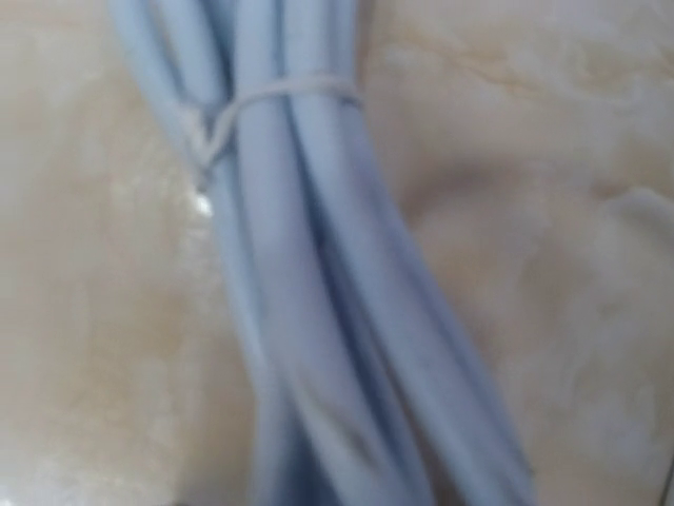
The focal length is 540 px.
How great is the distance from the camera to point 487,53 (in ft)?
0.340

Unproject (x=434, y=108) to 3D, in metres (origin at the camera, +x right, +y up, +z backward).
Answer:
(0.020, 0.028, -0.102)

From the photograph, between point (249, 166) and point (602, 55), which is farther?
point (602, 55)

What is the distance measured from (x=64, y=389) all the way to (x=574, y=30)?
5.04 inches

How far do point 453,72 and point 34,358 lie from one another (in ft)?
0.327

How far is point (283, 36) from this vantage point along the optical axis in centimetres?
8.6

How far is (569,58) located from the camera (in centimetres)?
10.5

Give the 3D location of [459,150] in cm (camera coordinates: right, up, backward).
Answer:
(2.5, 2.0, -10.2)

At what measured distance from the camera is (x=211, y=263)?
3.85 inches

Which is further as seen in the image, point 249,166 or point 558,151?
point 558,151

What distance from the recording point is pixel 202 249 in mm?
98

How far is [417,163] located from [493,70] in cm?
2.6

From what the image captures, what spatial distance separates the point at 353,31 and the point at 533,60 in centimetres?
3.8

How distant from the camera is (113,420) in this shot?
95 mm

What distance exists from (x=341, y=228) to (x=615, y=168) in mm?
64

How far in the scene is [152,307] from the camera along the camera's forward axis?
9.7 centimetres

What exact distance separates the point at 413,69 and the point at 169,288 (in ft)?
0.208

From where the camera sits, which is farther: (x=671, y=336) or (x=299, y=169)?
(x=671, y=336)

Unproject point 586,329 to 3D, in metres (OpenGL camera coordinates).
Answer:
(0.051, -0.015, -0.102)

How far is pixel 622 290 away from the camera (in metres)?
0.103

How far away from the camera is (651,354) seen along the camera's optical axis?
0.103 m
